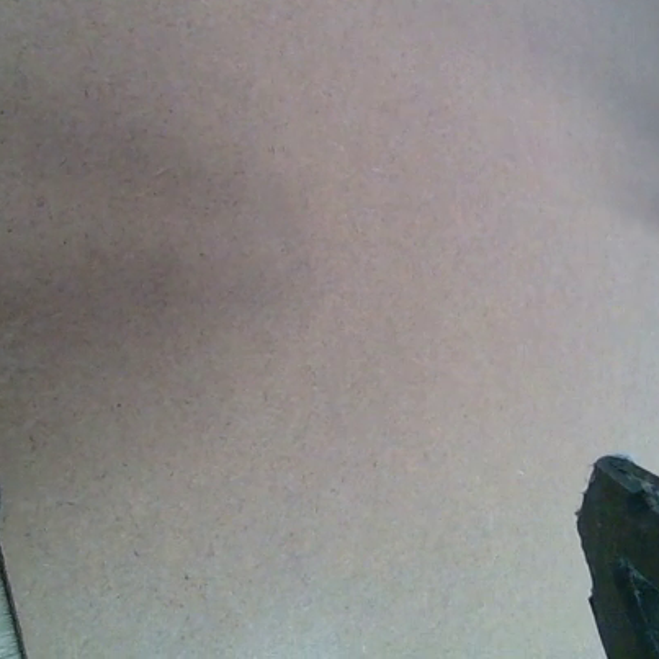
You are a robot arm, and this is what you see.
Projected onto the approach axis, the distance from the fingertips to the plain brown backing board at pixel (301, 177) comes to 6.4 centimeters.
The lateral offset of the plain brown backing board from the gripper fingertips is 0.3 centimeters to the right.
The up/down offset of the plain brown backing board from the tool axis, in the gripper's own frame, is 3.0 centimeters up.
